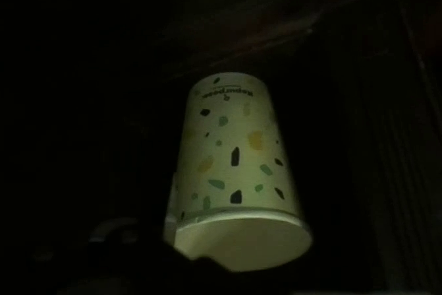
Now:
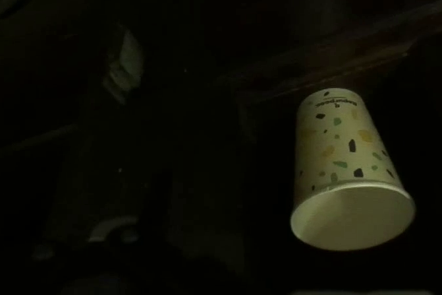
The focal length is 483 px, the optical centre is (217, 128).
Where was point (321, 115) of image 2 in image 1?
[206, 112]
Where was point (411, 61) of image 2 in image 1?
[315, 39]
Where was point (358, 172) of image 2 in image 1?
[236, 196]
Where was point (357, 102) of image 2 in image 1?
[254, 90]
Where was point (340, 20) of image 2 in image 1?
out of view
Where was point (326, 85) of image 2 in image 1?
[217, 69]
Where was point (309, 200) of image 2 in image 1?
[179, 230]
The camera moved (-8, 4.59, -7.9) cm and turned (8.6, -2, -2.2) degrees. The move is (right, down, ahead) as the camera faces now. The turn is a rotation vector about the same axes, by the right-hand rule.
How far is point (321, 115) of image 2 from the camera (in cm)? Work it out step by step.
Same point in image 1: (206, 112)
Lens distortion: small
Corrected for the turn = (206, 112) rotated by (-8.6, 2, 2.2) degrees = (222, 185)
Disparity in x = 222 - 321 = -99 px
Pixels from centre = 222 - 217 = 5 px
Depth = (focal length * move right - pixels from centre * move ahead) / disparity = (483 * (-8) - 5 * (-7.9)) / (-99) = (-3864 - (-39.5)) / (-99) = -3824.5 / (-99) = 38.6 cm
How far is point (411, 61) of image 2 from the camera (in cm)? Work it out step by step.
Same point in image 1: (315, 39)
Lens distortion: small
Corrected for the turn = (315, 39) rotated by (-8.6, 2, 2.2) degrees = (333, 116)
Disparity in x = 333 - 411 = -78 px
Pixels from centre = 333 - 217 = 116 px
Depth = (focal length * move right - pixels from centre * move ahead) / disparity = (483 * (-8) - 116 * (-7.9)) / (-78) = (-3864 - (-916.4)) / (-78) = -2947.6 / (-78) = 37.8 cm
